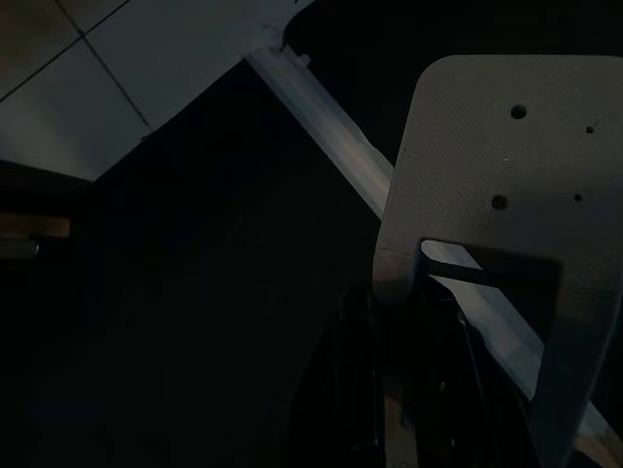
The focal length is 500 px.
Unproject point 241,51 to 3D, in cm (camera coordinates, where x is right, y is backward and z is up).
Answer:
(-10.1, -72.2, 26.6)

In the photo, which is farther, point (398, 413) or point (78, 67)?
point (78, 67)

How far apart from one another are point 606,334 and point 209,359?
2.120ft

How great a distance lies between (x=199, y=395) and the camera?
2.237 ft

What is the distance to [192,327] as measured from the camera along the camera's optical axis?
694 mm

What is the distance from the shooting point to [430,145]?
0.107m

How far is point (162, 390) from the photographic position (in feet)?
2.266

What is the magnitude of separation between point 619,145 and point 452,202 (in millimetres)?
33

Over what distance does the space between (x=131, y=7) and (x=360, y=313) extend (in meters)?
0.803

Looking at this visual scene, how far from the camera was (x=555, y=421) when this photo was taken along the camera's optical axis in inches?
3.47

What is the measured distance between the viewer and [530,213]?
0.309 ft

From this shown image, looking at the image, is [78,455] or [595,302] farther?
[78,455]

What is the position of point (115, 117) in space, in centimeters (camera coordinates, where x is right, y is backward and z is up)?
(-28.7, -74.3, 17.3)

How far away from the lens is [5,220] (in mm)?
709

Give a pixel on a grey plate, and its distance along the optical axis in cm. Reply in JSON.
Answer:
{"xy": [521, 192], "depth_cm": 9.5}

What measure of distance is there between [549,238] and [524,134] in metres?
0.022

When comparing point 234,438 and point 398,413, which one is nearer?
point 398,413

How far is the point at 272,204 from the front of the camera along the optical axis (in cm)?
69.7
